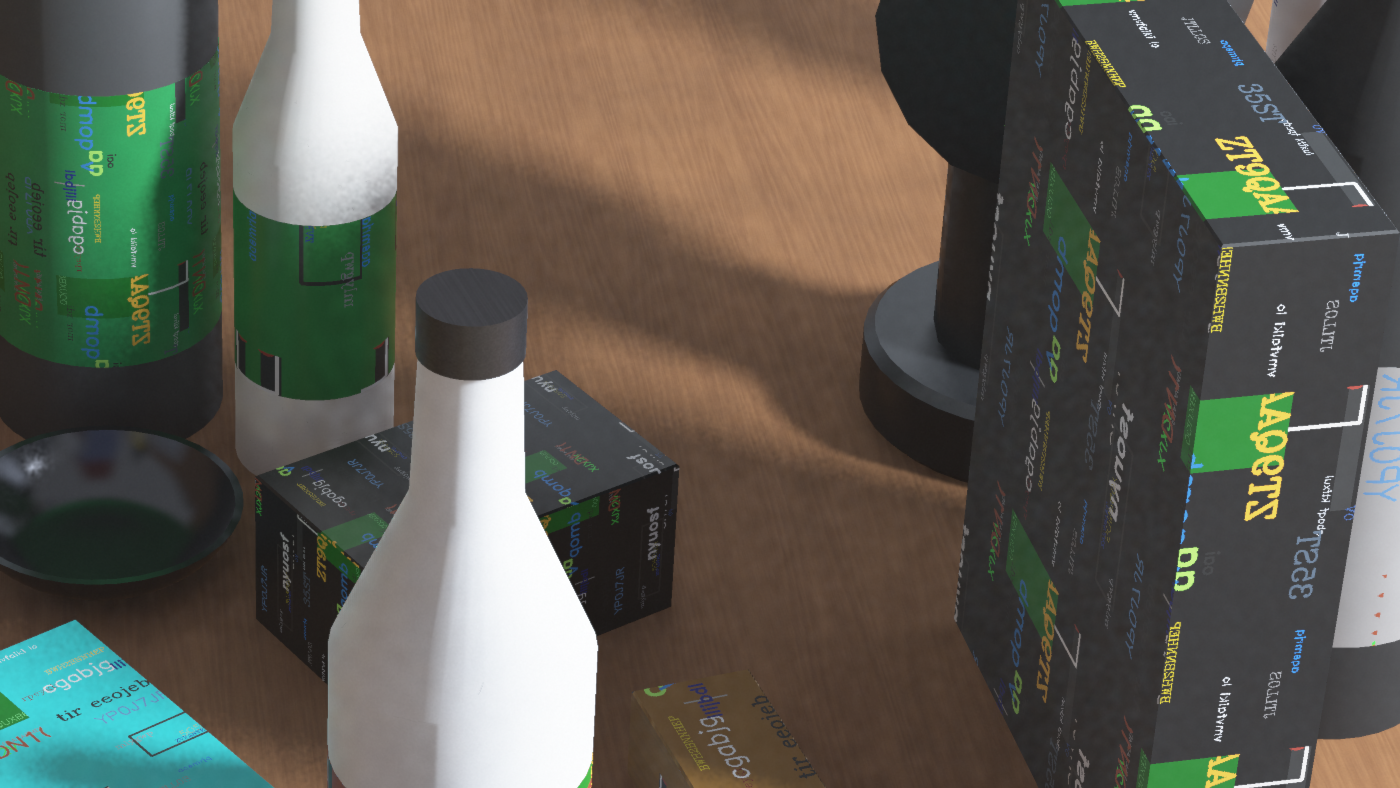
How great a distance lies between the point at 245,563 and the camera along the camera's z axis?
5.050ft

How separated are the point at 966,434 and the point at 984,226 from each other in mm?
79

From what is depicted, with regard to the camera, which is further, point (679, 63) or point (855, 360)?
point (679, 63)

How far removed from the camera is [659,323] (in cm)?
169.5

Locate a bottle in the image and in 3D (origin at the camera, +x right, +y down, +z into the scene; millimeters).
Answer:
(463, 584), at (-65, 52, 1151)

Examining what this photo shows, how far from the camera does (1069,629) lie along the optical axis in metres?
1.401

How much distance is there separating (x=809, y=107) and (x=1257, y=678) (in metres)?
0.586

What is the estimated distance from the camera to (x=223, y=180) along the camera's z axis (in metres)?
1.773

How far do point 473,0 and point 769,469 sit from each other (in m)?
0.398

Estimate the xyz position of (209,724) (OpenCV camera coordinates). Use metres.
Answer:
(-0.170, 0.114, 1.457)

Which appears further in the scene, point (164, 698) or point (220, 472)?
point (220, 472)

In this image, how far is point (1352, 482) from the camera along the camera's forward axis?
4.232ft

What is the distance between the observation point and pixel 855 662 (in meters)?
1.507

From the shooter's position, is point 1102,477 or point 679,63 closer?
point 1102,477

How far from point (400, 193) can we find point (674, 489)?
319 mm

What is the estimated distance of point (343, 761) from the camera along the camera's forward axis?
118.7cm

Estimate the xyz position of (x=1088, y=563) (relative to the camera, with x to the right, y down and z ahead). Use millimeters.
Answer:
(127, 55, 1375)

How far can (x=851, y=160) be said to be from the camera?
5.955 ft
